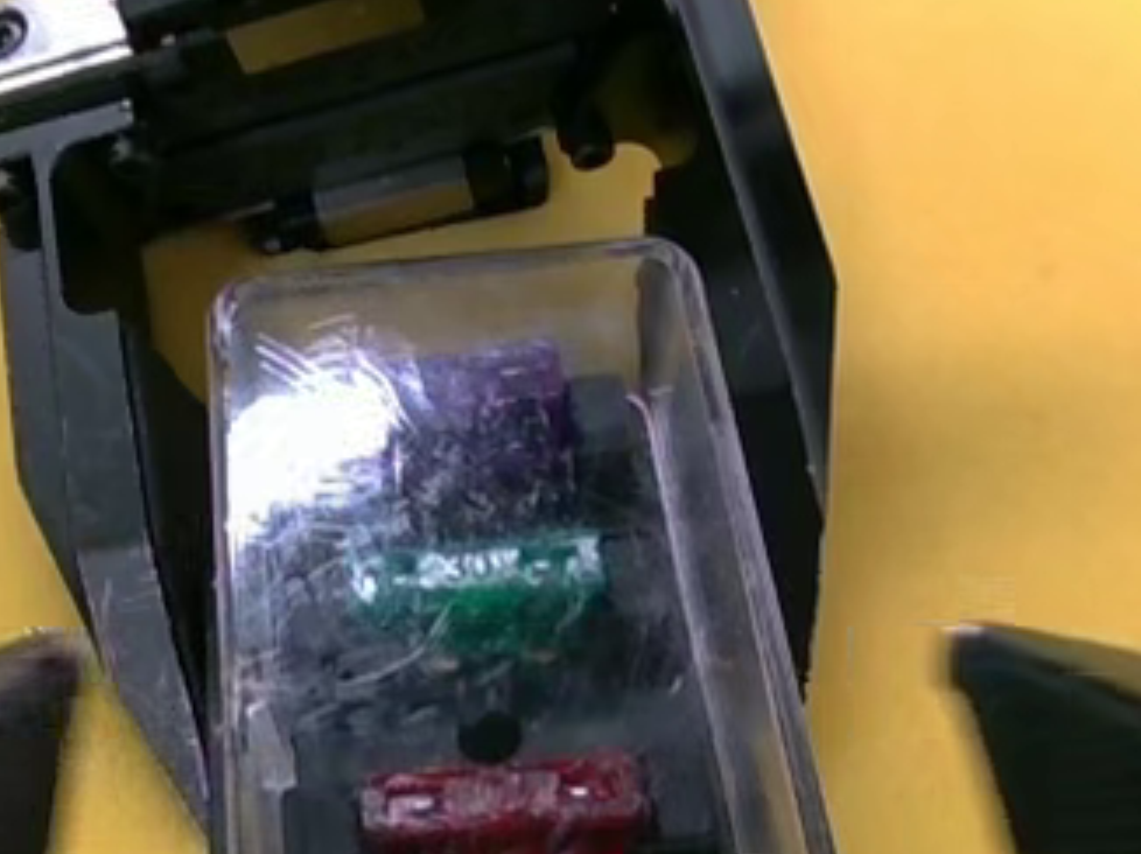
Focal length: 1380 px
How long do you think the green fuse at <505, 596> is? Tell me briefly. I make the green fuse at <505, 596> about 22 mm.
What's the length of the vector from the red fuse at <558, 817> to the green fuse at <505, 596>? Tell me briefly. 21 mm
please estimate depth for the red fuse at <558, 817>
Tell me briefly. Around 110 mm.
